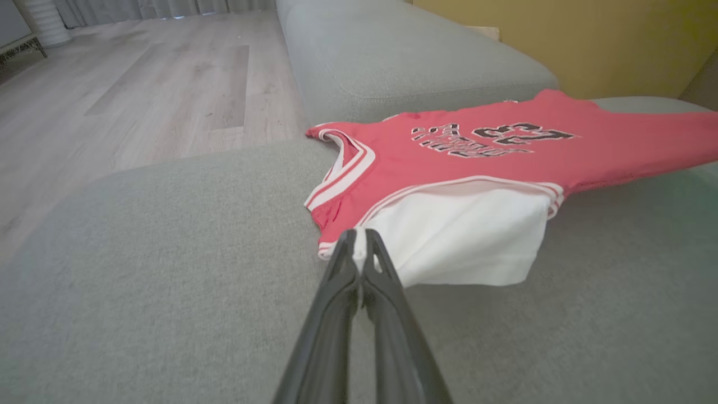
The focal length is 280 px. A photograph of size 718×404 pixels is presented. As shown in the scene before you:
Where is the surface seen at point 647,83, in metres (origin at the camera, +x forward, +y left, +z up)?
(0.586, -0.657, 0.298)

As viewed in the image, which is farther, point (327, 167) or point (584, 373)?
point (327, 167)

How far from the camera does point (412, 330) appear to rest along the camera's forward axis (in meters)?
0.06

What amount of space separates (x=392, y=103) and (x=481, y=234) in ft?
1.49

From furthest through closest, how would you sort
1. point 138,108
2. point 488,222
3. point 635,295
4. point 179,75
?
point 179,75, point 138,108, point 635,295, point 488,222

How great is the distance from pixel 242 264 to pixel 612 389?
0.811 feet

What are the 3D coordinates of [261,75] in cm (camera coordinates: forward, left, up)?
(150.3, 54.1, 77.1)

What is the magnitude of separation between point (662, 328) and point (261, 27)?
9.537 ft

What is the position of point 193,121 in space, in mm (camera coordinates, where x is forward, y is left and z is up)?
(1125, 687, 388)

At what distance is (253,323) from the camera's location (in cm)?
17.3

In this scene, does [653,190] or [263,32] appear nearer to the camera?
[653,190]

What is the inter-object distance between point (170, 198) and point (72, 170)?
1.02 m

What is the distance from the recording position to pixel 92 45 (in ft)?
6.52

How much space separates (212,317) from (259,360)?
0.149 feet

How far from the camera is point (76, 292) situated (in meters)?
0.20

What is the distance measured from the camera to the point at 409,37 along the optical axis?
0.69 meters

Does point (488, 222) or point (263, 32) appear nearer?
point (488, 222)

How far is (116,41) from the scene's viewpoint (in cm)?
204.6

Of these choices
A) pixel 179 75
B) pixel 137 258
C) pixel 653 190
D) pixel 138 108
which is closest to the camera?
pixel 137 258

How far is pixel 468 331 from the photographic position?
0.553 feet

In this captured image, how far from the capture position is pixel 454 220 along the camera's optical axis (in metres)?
0.14

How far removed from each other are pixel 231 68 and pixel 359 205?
5.779ft

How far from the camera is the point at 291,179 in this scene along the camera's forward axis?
0.28 meters
